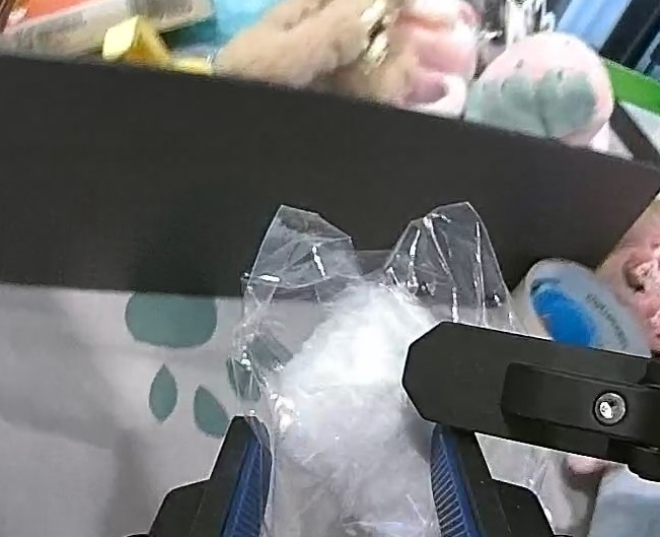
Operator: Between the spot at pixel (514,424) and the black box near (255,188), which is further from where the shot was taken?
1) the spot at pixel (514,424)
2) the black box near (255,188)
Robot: 2
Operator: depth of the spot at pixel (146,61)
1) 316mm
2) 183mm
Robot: 2
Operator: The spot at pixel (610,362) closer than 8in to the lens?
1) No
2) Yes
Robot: 2
